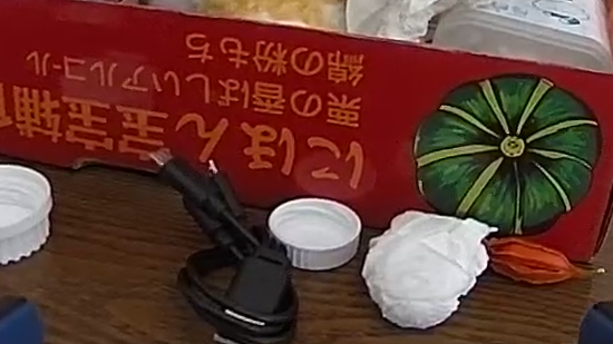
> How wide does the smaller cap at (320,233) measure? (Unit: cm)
Approximately 2.9 centimeters.
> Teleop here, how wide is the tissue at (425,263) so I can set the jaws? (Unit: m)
0.034 meters or so.
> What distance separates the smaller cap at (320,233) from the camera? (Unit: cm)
26.9 centimeters, roughly.
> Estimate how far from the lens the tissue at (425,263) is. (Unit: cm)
It's about 24.0 centimeters away.
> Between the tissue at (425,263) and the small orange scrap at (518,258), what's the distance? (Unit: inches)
~1.5 inches
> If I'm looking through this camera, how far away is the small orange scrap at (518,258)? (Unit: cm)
26.0 centimeters.
